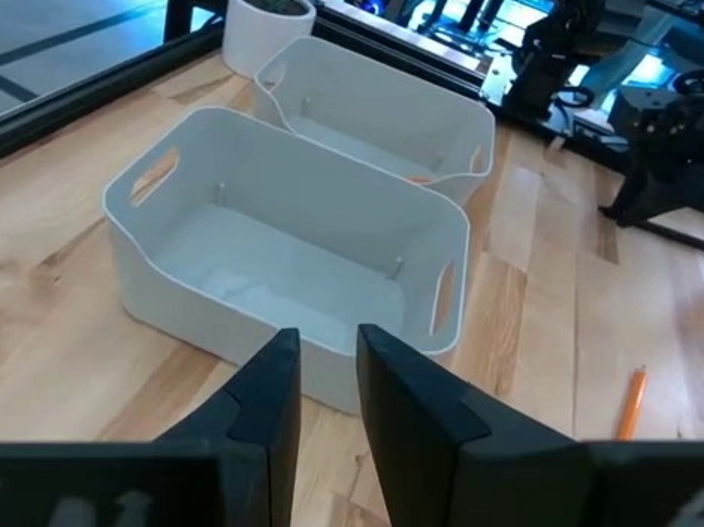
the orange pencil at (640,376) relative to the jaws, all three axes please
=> 26.0 cm to the right, then 14.9 cm down, then 21.6 cm forward.
